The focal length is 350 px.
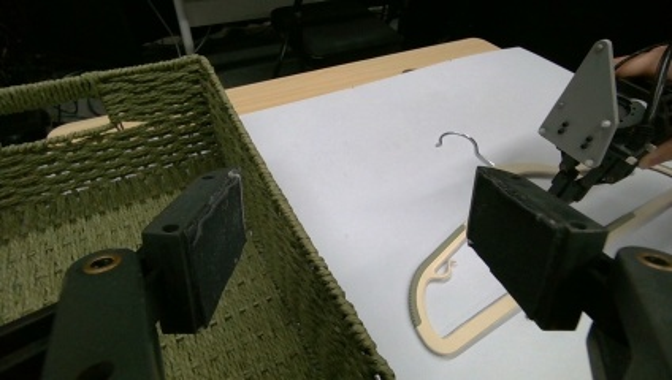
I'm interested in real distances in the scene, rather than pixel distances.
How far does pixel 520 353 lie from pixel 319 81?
1.502 feet

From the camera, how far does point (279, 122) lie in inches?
17.61

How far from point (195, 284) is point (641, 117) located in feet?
1.06

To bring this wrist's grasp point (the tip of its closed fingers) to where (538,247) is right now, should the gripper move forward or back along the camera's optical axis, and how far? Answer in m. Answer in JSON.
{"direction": "back", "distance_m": 0.034}

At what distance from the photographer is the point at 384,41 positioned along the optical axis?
1.23 meters

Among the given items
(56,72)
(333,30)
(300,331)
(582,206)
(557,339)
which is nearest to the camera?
(300,331)

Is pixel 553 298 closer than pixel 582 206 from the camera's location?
Yes

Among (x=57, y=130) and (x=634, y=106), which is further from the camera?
(x=57, y=130)

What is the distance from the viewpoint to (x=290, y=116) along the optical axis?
458 mm

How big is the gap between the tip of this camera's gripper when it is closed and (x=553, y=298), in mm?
57

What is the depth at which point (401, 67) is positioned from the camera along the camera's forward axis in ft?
2.03

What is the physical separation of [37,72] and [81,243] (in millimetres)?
1718

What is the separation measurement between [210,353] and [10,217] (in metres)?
0.24

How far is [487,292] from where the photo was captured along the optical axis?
0.991ft

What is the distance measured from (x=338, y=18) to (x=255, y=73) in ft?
2.36

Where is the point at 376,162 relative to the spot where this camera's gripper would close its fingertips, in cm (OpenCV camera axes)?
(3.8, -3.5, 29.7)

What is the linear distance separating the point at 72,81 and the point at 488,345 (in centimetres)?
39.2

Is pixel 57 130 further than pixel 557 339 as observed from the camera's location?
Yes

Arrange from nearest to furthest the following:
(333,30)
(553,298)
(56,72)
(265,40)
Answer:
(553,298) < (333,30) < (56,72) < (265,40)

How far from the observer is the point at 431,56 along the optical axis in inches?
25.98

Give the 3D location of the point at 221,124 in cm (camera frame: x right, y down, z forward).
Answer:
(-10.1, -5.8, 30.3)

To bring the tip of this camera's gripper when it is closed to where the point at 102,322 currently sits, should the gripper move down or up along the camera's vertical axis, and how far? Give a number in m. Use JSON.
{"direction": "down", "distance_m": 0.019}

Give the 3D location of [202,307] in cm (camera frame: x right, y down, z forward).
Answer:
(-3.0, 2.6, 7.6)

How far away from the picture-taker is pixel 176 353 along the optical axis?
243mm

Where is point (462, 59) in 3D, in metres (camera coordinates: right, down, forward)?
(0.226, -0.236, 0.616)

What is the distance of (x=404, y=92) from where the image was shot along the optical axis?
52.1 centimetres

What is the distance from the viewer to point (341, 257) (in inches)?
12.44
